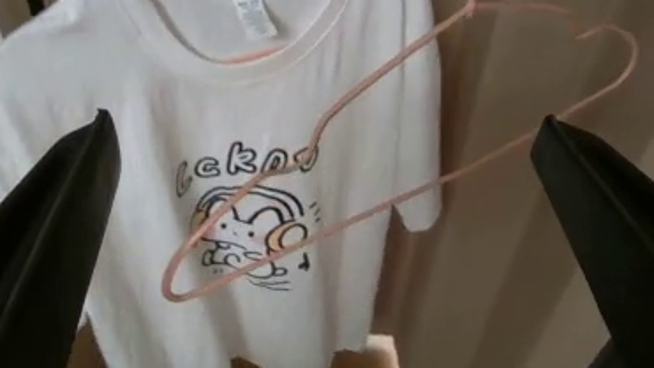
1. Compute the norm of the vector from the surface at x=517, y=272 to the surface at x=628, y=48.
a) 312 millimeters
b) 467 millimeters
b
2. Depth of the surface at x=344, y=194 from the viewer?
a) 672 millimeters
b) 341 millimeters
a
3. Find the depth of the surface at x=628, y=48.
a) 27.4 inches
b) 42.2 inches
a
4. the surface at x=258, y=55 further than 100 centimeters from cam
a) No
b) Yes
a
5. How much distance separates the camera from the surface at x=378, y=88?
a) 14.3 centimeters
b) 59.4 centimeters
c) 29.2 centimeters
b
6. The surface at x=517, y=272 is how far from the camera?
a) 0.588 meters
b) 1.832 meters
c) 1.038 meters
c
